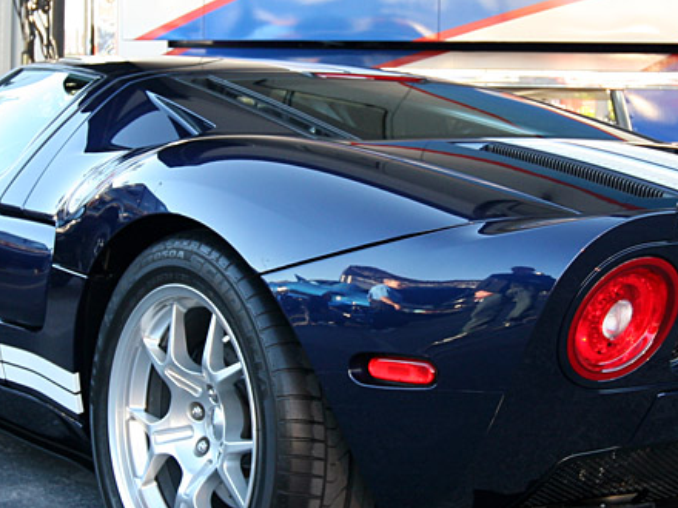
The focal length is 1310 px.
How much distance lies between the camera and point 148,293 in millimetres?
2512

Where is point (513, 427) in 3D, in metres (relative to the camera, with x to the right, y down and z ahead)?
(0.27, 0.27, 2.02)

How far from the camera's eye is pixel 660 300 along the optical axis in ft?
6.66

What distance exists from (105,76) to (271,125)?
566mm

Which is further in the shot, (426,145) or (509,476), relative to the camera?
(426,145)

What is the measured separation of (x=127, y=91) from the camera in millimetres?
3012

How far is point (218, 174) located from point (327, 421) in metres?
0.51

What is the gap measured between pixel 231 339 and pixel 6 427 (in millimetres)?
1064

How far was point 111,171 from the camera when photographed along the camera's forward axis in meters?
2.68

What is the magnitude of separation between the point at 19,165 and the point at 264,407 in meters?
1.16

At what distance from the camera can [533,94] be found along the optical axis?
6.35 m

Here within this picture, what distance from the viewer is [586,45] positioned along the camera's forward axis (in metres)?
6.15

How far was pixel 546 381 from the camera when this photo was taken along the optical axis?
6.56ft

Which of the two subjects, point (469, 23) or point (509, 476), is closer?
point (509, 476)

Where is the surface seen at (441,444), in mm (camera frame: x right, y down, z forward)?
(161, 299, 2059)

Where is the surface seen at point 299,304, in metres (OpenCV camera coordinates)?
(-0.06, 0.08, 2.14)

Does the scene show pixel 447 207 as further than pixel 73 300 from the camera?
No

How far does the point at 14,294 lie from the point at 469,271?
1318 mm

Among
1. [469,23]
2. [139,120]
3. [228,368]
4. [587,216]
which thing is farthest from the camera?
[469,23]

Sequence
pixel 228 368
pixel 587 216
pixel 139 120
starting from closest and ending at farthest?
pixel 587 216 < pixel 228 368 < pixel 139 120

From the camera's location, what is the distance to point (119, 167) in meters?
2.66

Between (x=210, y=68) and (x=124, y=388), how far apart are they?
37.2 inches

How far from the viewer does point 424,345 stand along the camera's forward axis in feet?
6.62
